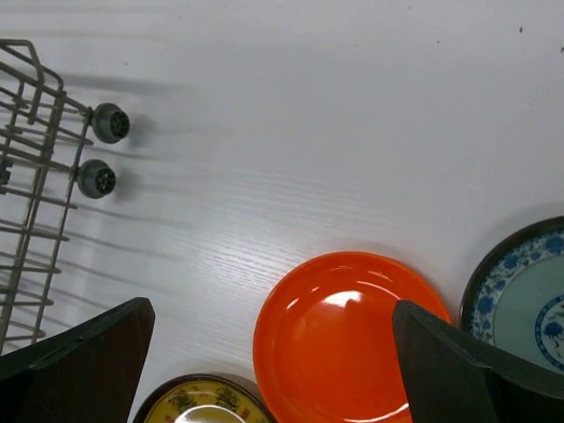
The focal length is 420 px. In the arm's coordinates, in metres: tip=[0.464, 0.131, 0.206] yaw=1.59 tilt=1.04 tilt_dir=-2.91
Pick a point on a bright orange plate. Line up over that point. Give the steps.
Bright orange plate: pixel (348, 356)
Spot straight below the gripper: (360, 311)
Offset right in the picture ≈ -0.010 m
Offset up in the picture ≈ -0.034 m
Picture right, in the arm's axes = (cos(yaw), sin(yaw)) = (cos(1.59), sin(1.59)) = (-0.019, 1.000)
Picture up, in the arm's axes = (-sin(yaw), cos(yaw)) = (-1.000, -0.019)
Move = offset right × picture right + offset up × picture up = -0.010 × (-0.019, 1.000) + (-0.034) × (-1.000, -0.019) = (0.034, -0.009) m
New position = tip + move = (0.464, 0.131) + (0.034, -0.009) = (0.498, 0.122) m
Length of the move = √(0.034² + (-0.009)²) = 0.035 m
Lined up before moving (within 0.02 m)? 0.035 ≥ 0.02, so no
